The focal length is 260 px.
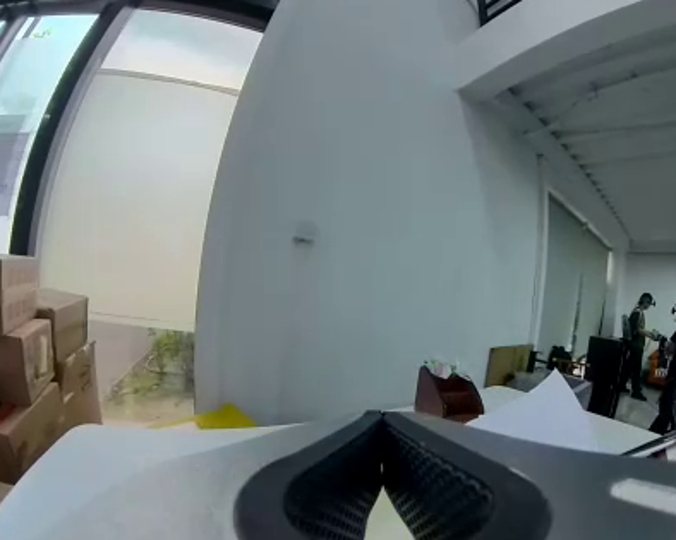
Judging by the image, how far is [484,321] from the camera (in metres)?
1.481

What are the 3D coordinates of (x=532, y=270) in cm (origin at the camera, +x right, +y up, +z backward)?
(155.5, 2.1, -173.7)

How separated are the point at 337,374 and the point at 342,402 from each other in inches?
5.62

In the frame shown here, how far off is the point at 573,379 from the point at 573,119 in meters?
2.119

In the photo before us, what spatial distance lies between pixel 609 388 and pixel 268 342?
3.042m

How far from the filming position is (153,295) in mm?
1101

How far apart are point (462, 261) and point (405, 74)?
1.125 m

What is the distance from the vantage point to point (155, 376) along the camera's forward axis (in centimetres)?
108.4

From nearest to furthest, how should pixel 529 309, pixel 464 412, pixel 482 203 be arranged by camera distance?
pixel 464 412, pixel 482 203, pixel 529 309

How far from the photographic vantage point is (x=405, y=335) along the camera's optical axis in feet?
4.055

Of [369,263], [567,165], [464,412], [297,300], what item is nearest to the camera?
[464,412]

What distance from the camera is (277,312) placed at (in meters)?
1.007

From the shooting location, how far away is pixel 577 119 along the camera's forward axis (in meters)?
1.451

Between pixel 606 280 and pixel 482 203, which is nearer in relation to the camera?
pixel 482 203

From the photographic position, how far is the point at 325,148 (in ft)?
3.538

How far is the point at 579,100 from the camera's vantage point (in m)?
1.274

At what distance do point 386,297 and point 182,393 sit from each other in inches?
43.72

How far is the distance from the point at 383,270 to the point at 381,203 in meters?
0.314

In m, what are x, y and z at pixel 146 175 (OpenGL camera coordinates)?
(-0.912, 0.451, -1.088)

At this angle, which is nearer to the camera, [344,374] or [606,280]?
[344,374]

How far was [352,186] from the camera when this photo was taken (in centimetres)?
112.8

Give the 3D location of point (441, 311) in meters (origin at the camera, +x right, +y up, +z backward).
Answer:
(0.567, -0.225, -1.332)

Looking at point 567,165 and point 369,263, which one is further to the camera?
point 567,165
